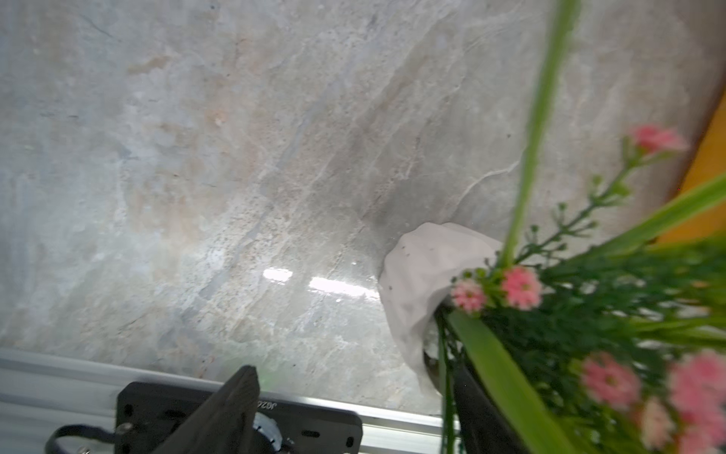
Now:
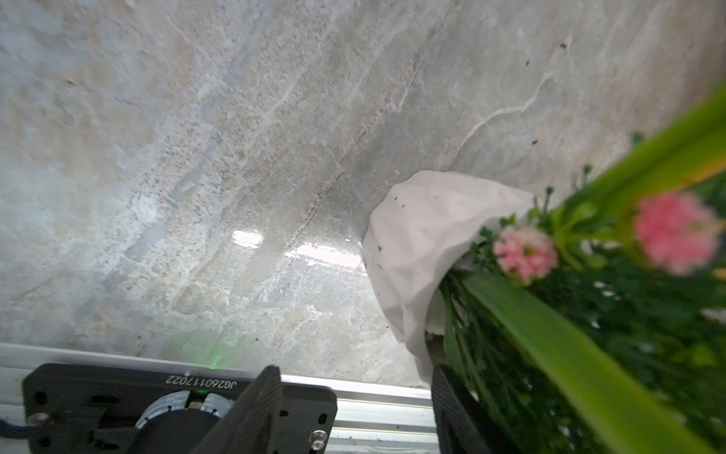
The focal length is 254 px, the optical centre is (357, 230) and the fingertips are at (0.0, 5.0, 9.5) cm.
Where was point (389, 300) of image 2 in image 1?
[397, 330]
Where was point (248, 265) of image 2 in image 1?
[289, 302]
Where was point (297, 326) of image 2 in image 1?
[327, 354]
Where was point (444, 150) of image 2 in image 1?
[445, 205]
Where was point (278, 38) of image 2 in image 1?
[315, 135]
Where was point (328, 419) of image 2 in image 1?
[354, 442]
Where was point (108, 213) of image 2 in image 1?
[190, 264]
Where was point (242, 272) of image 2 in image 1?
[284, 307]
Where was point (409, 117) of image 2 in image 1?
[415, 183]
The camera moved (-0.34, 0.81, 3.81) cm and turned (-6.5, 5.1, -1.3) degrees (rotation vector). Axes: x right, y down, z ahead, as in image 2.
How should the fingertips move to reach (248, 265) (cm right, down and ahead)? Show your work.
Same point in image 1: (289, 302)
Lens distortion: small
Corrected for the turn = (289, 302) rotated by (6.5, -5.1, 1.3) degrees = (265, 271)
Shift in x = 265 - 248 = 17 px
Pixels from centre = 265 - 357 = -92 px
Depth = (focal length × move right - pixels from centre × move ahead) / shift = (254 × (-0.34) - (-92) × 3.81) / 17 = (-86.36 - (-350.52)) / 17 = 264.16 / 17 = 15.5 cm
Right of the camera = (x - centre x) × depth / focal length = (248 - 357) × 15.5 / 254 = -6.7 cm
Down from the camera = (y - centre y) × depth / focal length = (265 - 230) × 15.5 / 254 = 2.1 cm
Offset = (right, down, depth) - fingertips = (-6.7, 2.1, 15.5) - (0.0, 5.0, 9.5) = (-6.7, -2.9, 6.0) cm
Between the fingers? no
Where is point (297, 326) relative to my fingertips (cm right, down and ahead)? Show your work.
Same point in image 1: (327, 354)
Lens distortion: small
Corrected for the turn = (327, 354) rotated by (6.5, -5.1, 1.3) degrees = (303, 321)
Shift in x = 303 - 297 = 6 px, too small to triangulate
Estimated depth ≈ 17.8 cm
Right of the camera ≈ -4.2 cm
Down from the camera ≈ 6.2 cm
Offset = (right, down, depth) - fingertips = (-4.2, 6.2, 17.8) - (0.0, 5.0, 9.5) = (-4.2, 1.2, 8.3) cm
Between the fingers? no
